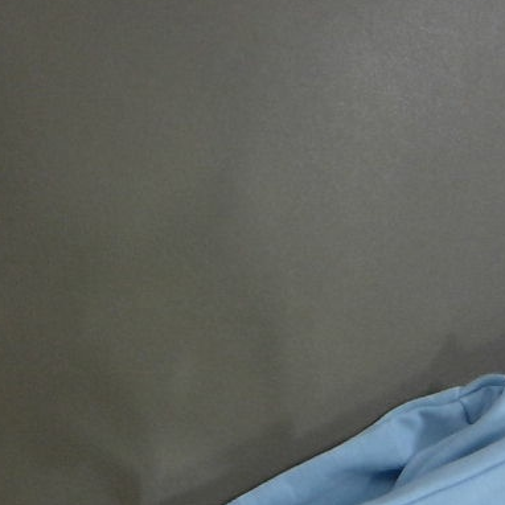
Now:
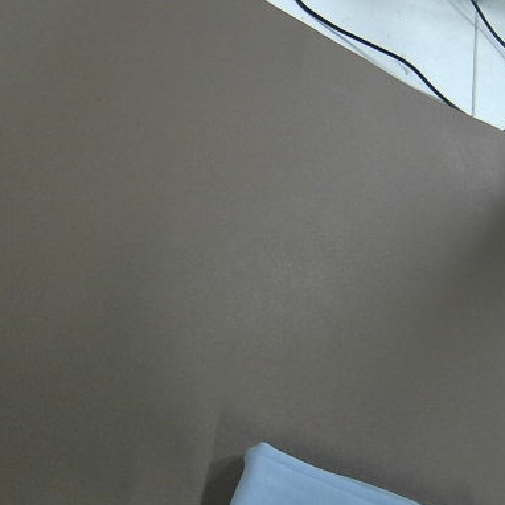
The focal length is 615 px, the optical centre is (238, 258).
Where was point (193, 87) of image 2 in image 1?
out of view
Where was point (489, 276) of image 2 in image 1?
out of view
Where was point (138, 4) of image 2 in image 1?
out of view
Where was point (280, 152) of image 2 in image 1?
out of view
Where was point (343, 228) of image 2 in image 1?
out of view
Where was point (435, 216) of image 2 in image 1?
out of view
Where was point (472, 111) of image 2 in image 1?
out of view
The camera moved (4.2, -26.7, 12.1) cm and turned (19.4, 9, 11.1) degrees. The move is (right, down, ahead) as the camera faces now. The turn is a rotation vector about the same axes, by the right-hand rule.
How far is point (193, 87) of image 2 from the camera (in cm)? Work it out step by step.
Same point in image 1: out of view, so can't triangulate
Depth ≈ 28.3 cm
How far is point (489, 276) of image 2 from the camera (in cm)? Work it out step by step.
Same point in image 1: out of view, so can't triangulate
Depth ≈ 31.6 cm
